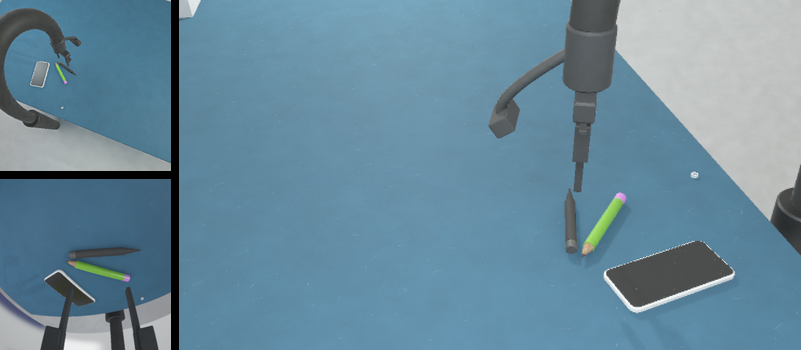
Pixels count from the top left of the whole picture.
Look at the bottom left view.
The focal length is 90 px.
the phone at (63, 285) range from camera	24 centimetres
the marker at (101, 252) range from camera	16 centimetres
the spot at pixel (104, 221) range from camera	14 centimetres
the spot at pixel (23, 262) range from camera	22 centimetres
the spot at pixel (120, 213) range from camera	13 centimetres
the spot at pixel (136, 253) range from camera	17 centimetres
